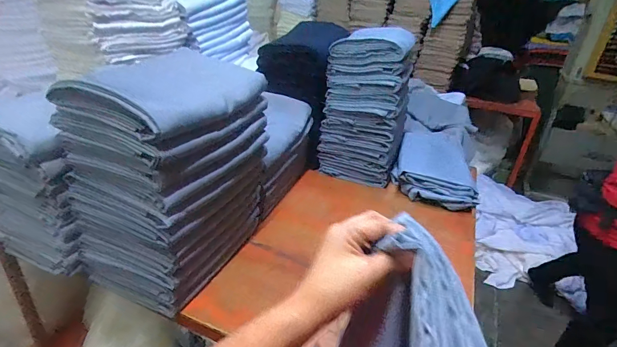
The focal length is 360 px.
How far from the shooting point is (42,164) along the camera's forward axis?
27.14 inches

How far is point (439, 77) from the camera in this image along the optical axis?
2612 millimetres

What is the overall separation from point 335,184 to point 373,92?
0.358 m

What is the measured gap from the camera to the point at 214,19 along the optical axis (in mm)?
1443

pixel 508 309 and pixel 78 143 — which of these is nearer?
pixel 78 143

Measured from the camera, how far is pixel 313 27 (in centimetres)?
142.2

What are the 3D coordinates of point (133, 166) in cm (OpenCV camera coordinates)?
(-30.3, -1.1, 62.6)

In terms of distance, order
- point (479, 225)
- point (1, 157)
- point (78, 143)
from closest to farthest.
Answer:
point (78, 143), point (1, 157), point (479, 225)

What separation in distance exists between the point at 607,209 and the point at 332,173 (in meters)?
1.032

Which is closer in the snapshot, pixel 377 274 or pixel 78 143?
pixel 377 274

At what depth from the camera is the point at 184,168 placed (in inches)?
25.19

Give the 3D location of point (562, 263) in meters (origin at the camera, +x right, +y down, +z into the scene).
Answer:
(1.431, 0.509, 2.033)

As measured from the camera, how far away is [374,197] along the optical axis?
128.3 cm

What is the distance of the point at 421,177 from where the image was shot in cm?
123.8

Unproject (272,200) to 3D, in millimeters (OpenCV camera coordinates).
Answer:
(-112, 84, 1119)

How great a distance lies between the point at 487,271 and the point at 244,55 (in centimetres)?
189.3

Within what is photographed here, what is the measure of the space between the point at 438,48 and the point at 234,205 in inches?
88.16

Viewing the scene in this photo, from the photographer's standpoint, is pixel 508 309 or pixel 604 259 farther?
pixel 508 309

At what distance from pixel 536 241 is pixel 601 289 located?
0.869 meters

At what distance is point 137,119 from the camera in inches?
22.65

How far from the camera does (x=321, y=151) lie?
4.476 ft

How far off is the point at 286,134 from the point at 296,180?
305 millimetres

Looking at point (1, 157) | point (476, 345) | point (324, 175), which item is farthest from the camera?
point (324, 175)
